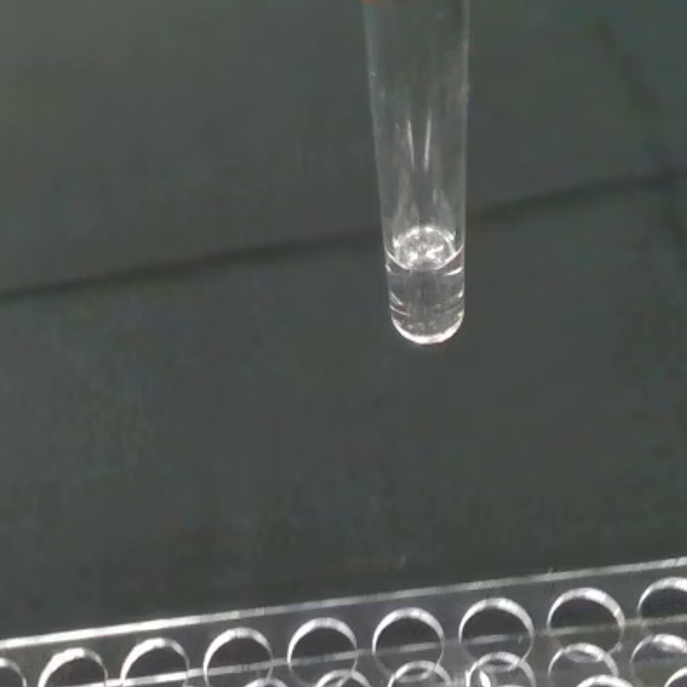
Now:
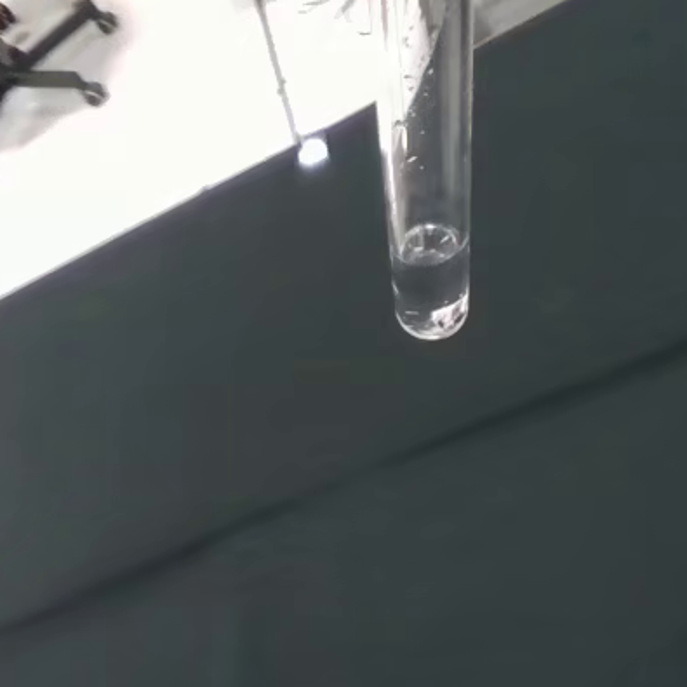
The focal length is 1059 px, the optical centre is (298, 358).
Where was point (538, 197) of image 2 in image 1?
[208, 69]
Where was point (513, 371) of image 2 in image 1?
[123, 238]
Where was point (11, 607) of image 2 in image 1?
out of view
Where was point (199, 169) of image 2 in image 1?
out of view
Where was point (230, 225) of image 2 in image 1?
out of view
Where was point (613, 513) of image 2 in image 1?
[169, 401]
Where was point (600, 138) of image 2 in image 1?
[287, 27]
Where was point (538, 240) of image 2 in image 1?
[193, 113]
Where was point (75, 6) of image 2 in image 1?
out of view
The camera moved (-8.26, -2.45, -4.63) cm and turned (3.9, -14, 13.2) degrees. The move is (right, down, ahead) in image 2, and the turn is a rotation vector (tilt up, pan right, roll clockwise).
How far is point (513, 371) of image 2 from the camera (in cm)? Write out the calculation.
Same point in image 1: (123, 238)
Lens distortion: small
Corrected for the turn = (123, 238) rotated by (-3.9, 14, -13.2) degrees = (367, 324)
Parallax in x = 367 - 513 = -146 px
Pixels from centre = 367 - 298 = 69 px
Depth = (focal length * move right - pixels from centre * move ahead) / parallax = (1059 * (-8.26) - 69 * (-4.63)) / (-146) = (-8747.34 - (-319.47)) / (-146) = -8427.87 / (-146) = 57.7 cm
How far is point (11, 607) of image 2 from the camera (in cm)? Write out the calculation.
Same point in image 1: out of view, so can't triangulate
Depth by eye ~ 68.3 cm
